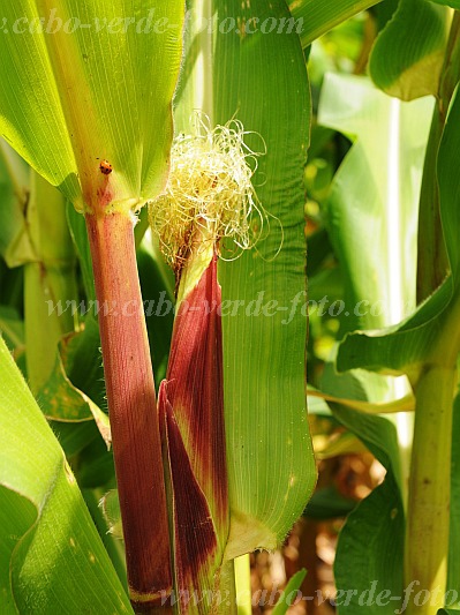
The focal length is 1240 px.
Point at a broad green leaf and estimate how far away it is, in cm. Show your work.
Pixel: (376, 196)
Opposite edges: (364, 79), (378, 325)
Apparent size = sqrt((378 - 364)^2 + (325 - 79)^2) = 246 px
True size: about 16.8 cm
Depth = focal length * true size / apparent size = 1240 * 16.8 / 246 = 84.7 cm
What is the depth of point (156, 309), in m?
0.754
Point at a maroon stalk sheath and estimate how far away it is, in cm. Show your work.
Pixel: (132, 406)
Opposite edges: (111, 216), (152, 604)
Apparent size = sqrt((152 - 111)^2 + (604 - 216)^2) = 390 px
True size: about 18.2 cm
Depth = focal length * true size / apparent size = 1240 * 18.2 / 390 = 57.9 cm
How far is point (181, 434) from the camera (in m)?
0.600
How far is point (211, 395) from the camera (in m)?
0.611
